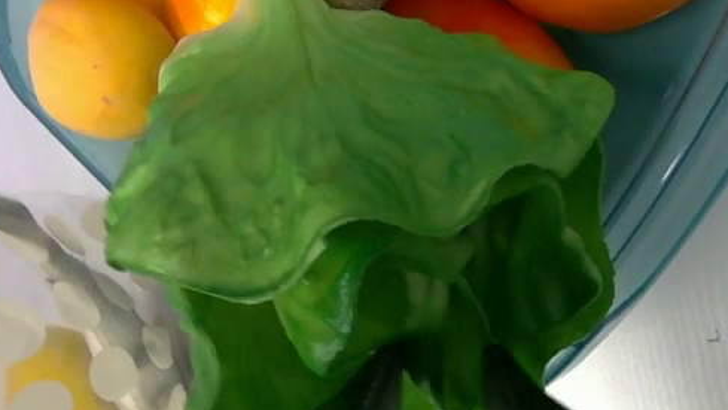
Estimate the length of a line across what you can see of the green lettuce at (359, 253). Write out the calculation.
Real span ≈ 11.2 cm
Endpoints: (123, 171), (587, 332)
Span in pixels = sqrt((587 - 123)^2 + (332 - 171)^2) = 491 px
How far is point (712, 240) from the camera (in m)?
0.212
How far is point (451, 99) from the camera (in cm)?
12.6
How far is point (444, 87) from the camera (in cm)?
12.7
